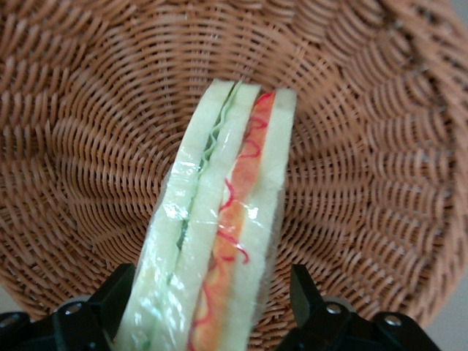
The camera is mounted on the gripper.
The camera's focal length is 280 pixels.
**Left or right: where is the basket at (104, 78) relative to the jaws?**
left

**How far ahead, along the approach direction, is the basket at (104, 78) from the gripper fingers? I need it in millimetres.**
30

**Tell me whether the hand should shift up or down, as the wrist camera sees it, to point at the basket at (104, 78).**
up

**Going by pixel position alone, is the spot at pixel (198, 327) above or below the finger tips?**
below

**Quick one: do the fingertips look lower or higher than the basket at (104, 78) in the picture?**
lower

